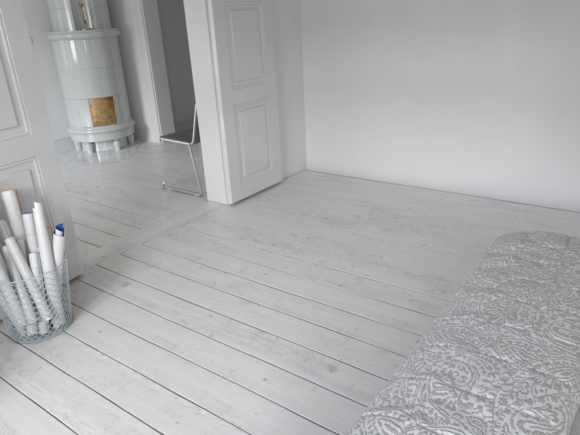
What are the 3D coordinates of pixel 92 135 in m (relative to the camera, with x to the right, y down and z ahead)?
(-2.26, -0.91, 5.73)

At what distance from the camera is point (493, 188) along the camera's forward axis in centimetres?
385

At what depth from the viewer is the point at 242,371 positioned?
83.5 inches

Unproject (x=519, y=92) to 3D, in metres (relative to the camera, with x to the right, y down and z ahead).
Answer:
(1.61, -0.87, 3.53)

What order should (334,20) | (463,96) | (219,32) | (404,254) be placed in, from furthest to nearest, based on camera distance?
(334,20), (463,96), (219,32), (404,254)

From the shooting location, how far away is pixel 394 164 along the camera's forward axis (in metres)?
4.28

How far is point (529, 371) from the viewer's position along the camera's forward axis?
3.72 ft

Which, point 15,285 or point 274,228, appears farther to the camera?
point 274,228

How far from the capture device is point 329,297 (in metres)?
2.63

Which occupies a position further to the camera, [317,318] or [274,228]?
[274,228]

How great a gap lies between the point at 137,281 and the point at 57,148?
3.74 metres

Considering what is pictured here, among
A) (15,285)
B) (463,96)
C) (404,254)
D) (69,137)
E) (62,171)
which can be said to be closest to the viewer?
(15,285)

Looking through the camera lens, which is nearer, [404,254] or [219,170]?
[404,254]

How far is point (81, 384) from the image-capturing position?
209 centimetres

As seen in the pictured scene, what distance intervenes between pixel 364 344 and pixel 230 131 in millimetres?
2111

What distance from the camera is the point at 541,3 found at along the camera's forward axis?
129 inches

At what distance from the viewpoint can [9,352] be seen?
2337mm

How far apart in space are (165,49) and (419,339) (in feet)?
19.6

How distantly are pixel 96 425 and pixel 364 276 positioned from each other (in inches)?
60.9

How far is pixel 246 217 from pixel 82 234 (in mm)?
1182

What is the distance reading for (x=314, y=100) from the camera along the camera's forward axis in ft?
14.9

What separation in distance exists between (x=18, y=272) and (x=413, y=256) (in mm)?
2122

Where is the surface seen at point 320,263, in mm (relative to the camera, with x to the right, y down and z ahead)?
(181, 283, 2999)
